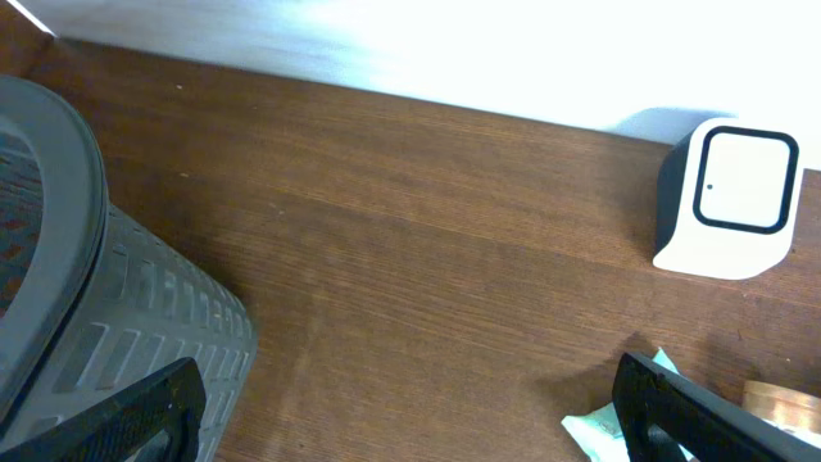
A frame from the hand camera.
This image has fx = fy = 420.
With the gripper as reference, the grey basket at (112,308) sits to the left.
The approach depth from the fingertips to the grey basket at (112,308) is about 7.6 centimeters.
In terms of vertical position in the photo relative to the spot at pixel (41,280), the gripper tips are further down.
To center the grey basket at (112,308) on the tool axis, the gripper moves 13.0 centimeters left and 3.7 centimeters down.
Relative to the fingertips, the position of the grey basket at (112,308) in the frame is higher.
